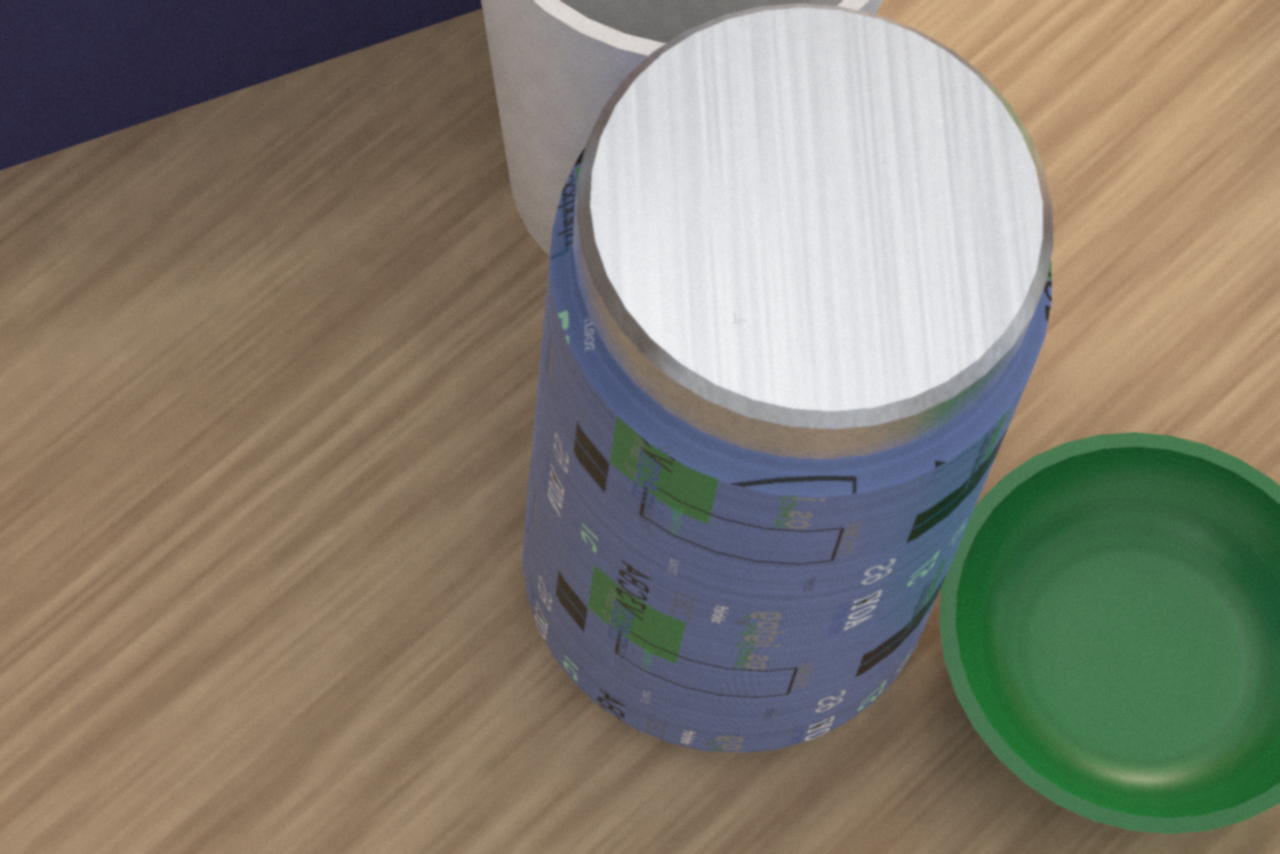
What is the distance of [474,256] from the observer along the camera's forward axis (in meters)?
0.64

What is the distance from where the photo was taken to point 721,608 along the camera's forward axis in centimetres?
53.1

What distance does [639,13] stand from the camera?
64.6cm

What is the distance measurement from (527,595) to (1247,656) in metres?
0.14

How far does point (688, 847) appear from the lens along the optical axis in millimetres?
595

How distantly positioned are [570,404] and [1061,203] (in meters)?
0.18

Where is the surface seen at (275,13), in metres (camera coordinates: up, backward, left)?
(0.081, -0.633, 0.071)

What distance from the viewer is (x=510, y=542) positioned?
2.025ft

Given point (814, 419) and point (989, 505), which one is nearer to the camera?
point (814, 419)

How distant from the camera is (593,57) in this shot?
54.2 cm

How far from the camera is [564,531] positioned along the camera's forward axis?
550mm

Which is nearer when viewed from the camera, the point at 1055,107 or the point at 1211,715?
the point at 1211,715

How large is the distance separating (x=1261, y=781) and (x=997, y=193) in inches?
6.25

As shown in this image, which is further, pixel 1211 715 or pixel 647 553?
pixel 1211 715

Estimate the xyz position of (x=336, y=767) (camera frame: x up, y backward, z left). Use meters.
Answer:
(-0.063, -0.597, 0.056)

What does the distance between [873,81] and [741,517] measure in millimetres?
69

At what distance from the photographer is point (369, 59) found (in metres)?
0.66
